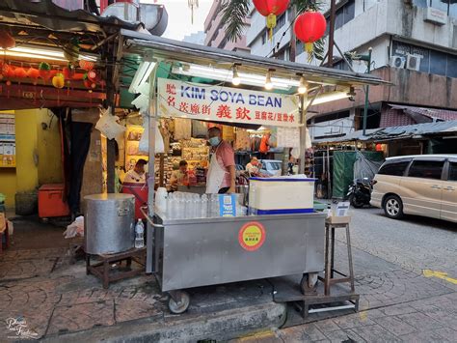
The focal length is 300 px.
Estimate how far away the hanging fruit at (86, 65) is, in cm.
467.8
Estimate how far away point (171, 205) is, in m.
3.615
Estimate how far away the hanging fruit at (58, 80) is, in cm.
502.0
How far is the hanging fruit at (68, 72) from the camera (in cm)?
541.8
